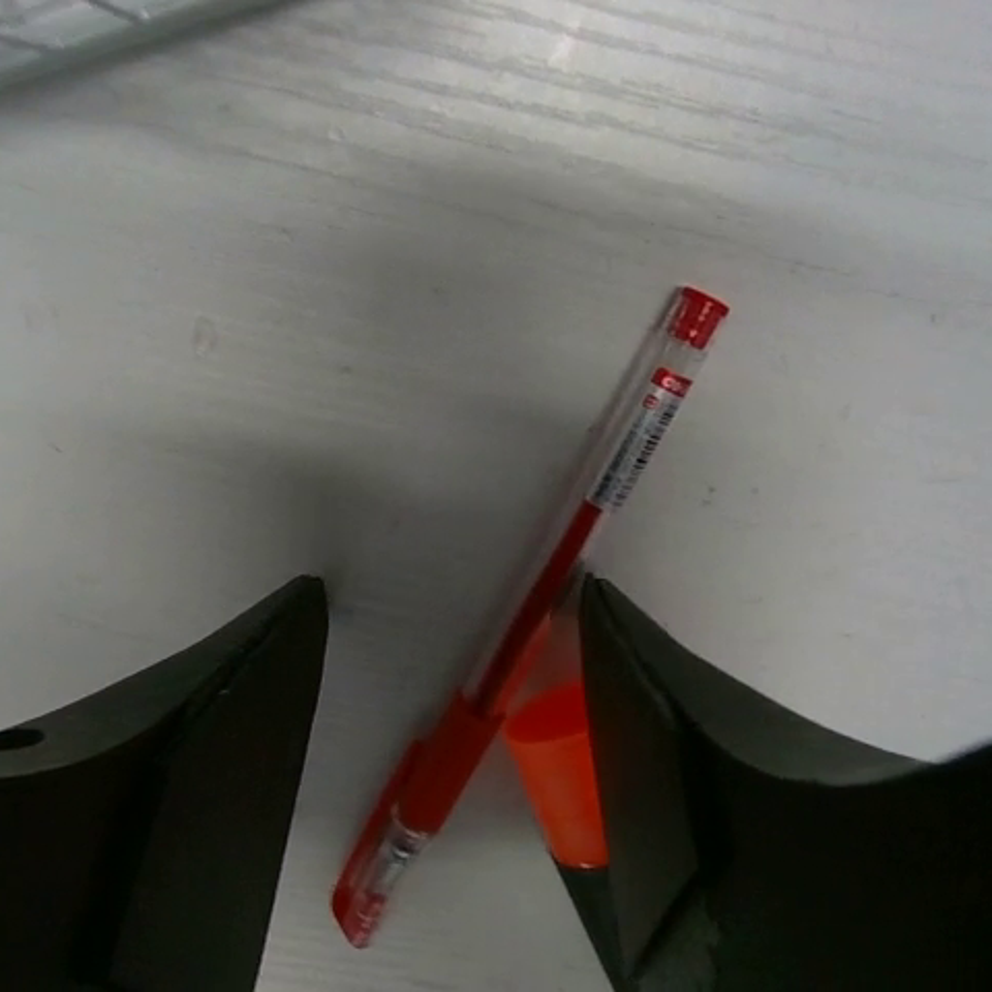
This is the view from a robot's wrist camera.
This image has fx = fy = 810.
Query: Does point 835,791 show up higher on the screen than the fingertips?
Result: No.
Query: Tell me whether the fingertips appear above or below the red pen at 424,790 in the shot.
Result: Above.
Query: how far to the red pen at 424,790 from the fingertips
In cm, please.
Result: 4.1 centimetres.
